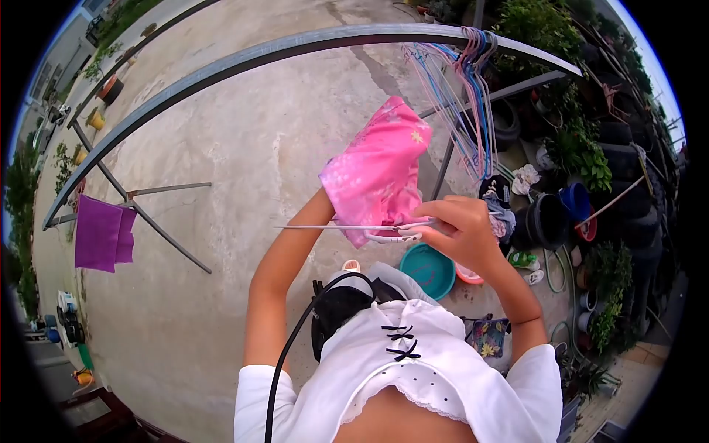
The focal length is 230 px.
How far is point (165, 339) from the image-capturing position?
1254 millimetres

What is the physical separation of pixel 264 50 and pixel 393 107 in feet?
0.675

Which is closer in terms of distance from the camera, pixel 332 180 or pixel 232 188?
pixel 332 180

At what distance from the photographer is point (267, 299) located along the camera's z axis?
0.282 m

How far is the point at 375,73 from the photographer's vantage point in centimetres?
179.1

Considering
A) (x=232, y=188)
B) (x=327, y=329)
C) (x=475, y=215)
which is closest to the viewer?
(x=475, y=215)

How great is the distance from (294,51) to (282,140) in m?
1.446

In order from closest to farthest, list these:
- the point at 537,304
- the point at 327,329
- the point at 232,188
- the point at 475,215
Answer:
the point at 475,215, the point at 537,304, the point at 327,329, the point at 232,188

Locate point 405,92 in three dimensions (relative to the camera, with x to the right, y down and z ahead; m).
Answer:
(0.472, -1.081, 1.686)

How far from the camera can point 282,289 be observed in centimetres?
30.3

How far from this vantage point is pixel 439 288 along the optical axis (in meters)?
1.247

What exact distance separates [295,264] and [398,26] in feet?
1.222

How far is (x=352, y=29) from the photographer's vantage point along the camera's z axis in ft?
0.720

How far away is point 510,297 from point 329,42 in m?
0.428

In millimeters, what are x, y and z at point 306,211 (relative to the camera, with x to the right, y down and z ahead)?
(-64, -11, 329)

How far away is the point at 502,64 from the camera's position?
1.180 m

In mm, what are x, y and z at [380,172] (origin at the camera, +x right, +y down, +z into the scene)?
(41, -62, 299)

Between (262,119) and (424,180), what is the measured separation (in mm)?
1369

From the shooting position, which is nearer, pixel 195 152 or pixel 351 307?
pixel 351 307

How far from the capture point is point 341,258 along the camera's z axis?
1.400 meters

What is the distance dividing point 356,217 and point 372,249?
44.54 inches

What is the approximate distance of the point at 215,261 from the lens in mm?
1436

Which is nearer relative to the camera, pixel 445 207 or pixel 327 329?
pixel 445 207
